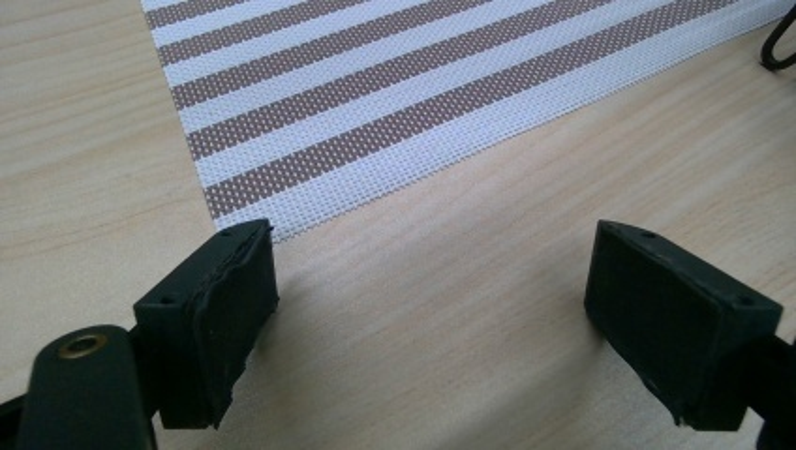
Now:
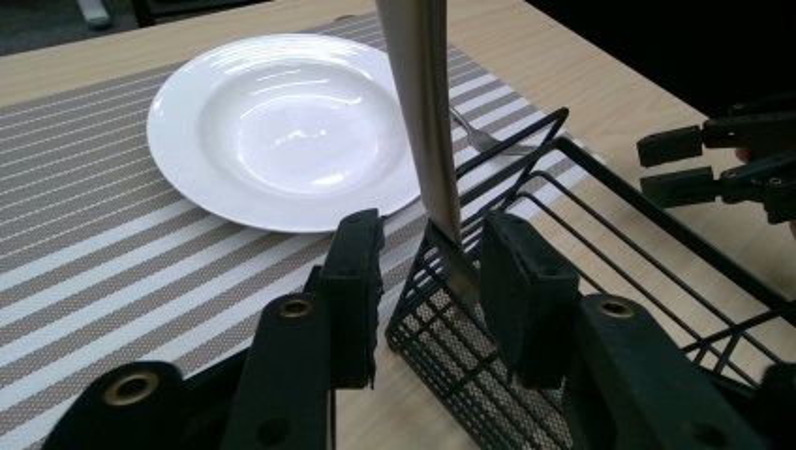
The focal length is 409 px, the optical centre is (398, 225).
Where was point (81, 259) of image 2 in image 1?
out of view
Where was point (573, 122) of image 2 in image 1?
out of view
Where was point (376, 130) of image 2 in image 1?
out of view
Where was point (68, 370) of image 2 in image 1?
[285, 46]
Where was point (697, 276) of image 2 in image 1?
out of view
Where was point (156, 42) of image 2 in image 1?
out of view
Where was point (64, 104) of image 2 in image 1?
out of view
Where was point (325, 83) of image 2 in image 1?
out of view
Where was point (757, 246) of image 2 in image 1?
out of view
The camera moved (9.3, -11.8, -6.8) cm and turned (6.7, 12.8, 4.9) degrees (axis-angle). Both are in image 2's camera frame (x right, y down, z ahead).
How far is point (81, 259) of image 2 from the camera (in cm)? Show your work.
Match in image 1: out of view, so can't triangulate
Depth by eye ~ 24.4 cm
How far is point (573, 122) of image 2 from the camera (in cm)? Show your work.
Match in image 1: out of view, so can't triangulate
Depth by eye ~ 39.9 cm
